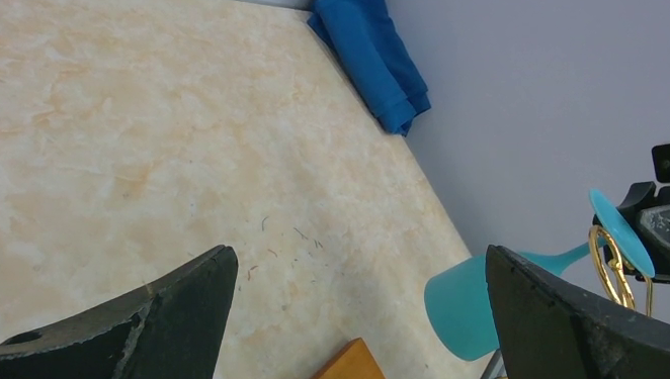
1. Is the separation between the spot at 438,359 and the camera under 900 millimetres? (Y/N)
Y
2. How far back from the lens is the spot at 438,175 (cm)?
92.4 centimetres
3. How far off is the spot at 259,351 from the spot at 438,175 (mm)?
597 millimetres
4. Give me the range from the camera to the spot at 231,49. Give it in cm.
62.9 centimetres
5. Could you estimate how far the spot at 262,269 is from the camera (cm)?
49.4 centimetres
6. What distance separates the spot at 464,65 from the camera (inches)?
33.2 inches
